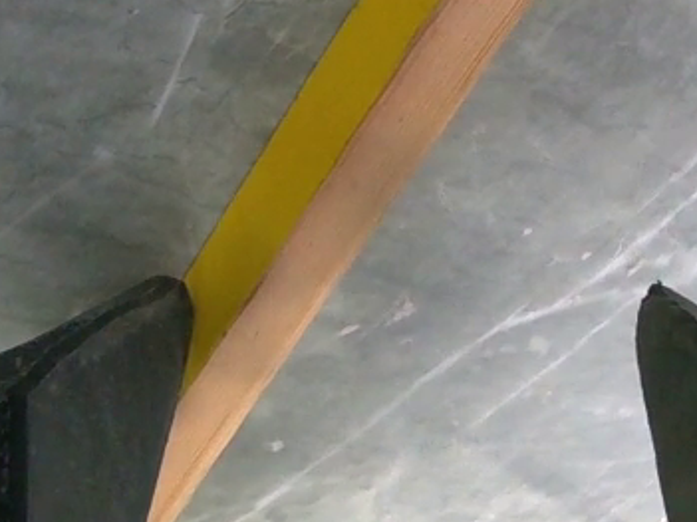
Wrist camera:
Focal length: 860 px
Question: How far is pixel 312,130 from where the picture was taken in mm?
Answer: approximately 148 millimetres

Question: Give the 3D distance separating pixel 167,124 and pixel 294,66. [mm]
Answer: approximately 23 millimetres

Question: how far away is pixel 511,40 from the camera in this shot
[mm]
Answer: approximately 157 millimetres

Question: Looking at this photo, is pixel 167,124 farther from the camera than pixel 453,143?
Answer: nope

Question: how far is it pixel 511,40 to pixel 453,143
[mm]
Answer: approximately 23 millimetres

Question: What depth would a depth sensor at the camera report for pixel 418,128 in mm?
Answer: approximately 154 millimetres

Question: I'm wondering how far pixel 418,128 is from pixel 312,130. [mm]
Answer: approximately 20 millimetres

